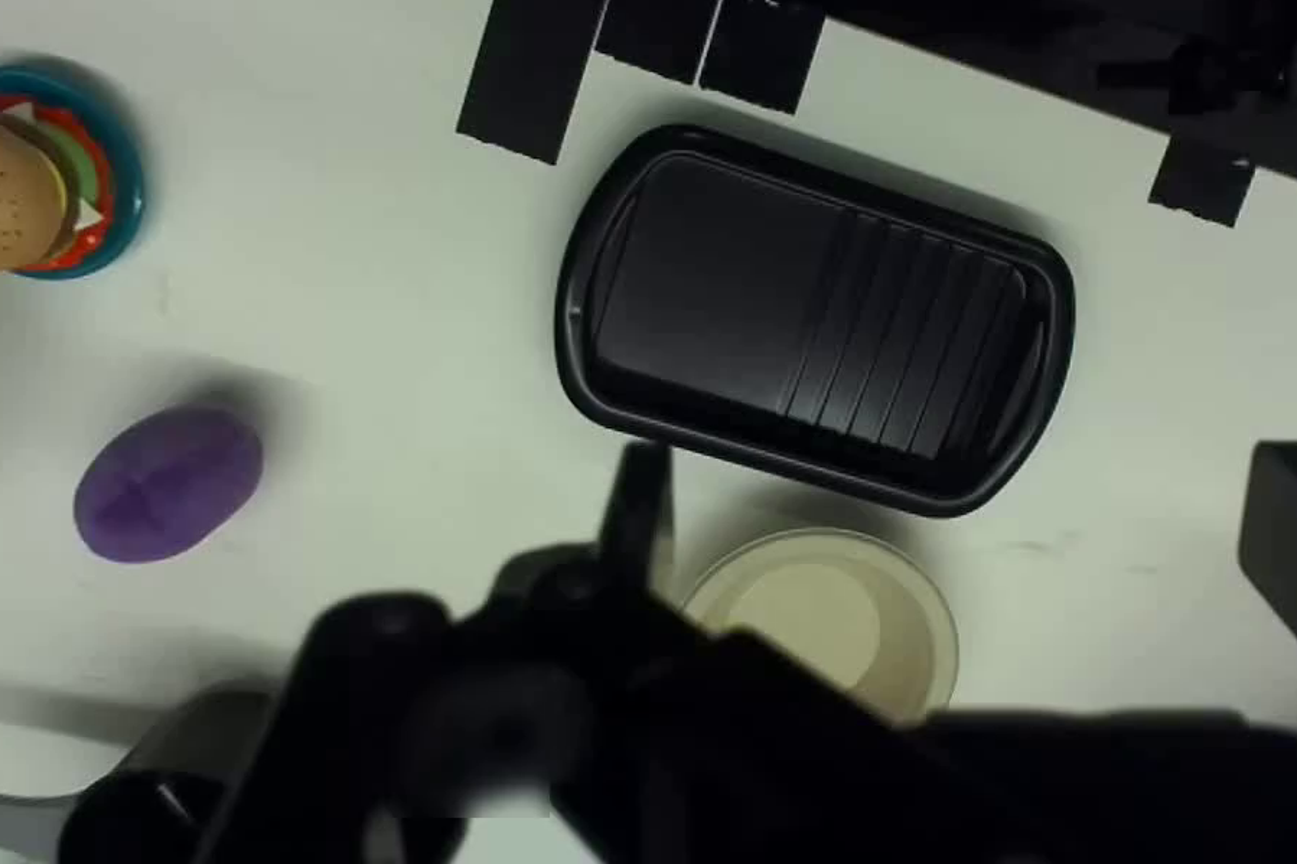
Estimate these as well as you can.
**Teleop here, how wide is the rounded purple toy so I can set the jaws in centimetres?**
5.9 cm.

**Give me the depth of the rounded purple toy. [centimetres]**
47.6 cm.

